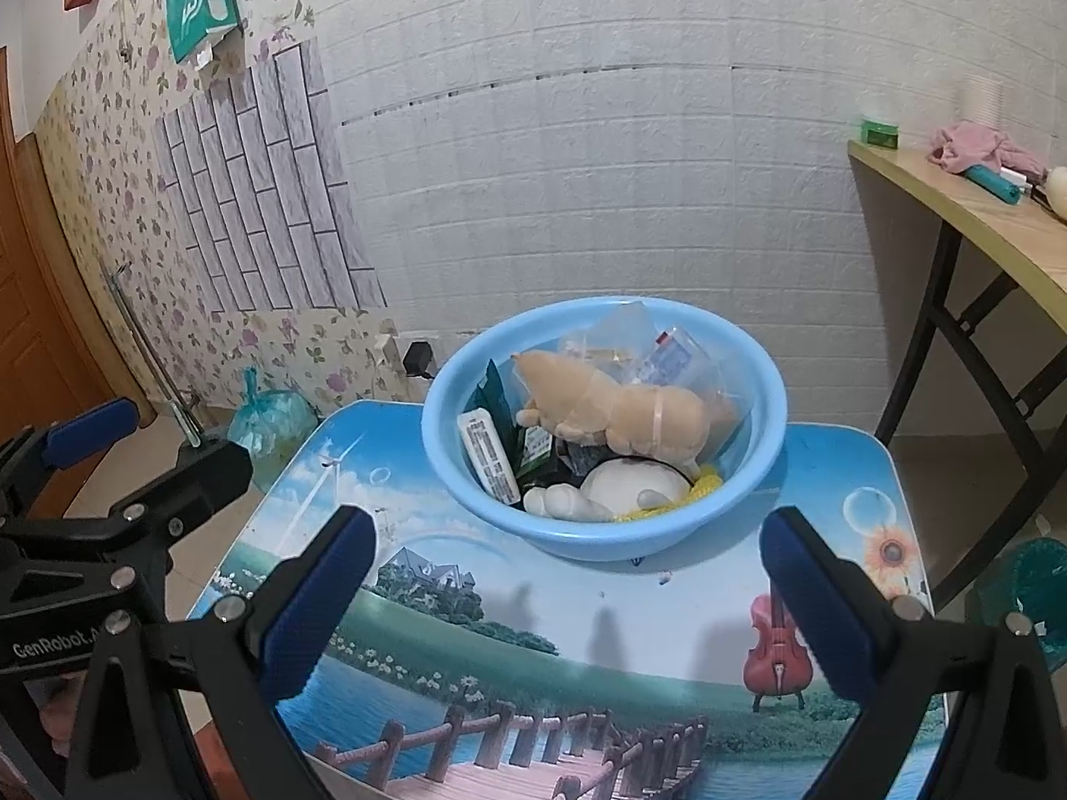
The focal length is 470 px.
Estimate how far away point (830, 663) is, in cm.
6.6
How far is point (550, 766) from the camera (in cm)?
19.6
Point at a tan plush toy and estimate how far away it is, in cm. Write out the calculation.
Location: (579, 403)
Edges: (526, 386), (707, 437)
Size in pixels = √((707 − 526)² + (437 − 386)²) = 188 px
True size ≈ 11.0 cm
Distance from the camera = focal length × true size / size in pixels = 470 × 11.0 / 188 = 27.5 cm
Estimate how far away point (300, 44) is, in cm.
59.8
